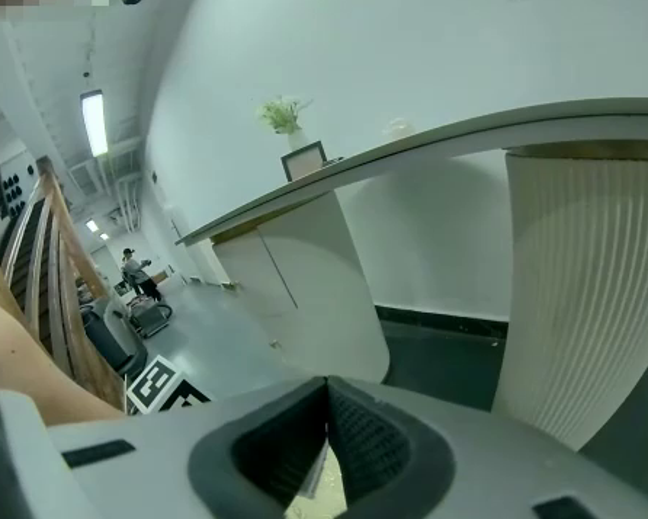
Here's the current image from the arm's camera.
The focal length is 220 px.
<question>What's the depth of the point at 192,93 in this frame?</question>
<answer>1.179 metres.</answer>
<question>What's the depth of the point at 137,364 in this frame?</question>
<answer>1.394 metres.</answer>
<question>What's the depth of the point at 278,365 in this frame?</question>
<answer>1.092 metres.</answer>
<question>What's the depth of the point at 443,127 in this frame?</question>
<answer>0.138 metres.</answer>
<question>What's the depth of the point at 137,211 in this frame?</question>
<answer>4.289 metres.</answer>
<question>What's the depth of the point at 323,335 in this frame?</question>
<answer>0.585 metres.</answer>
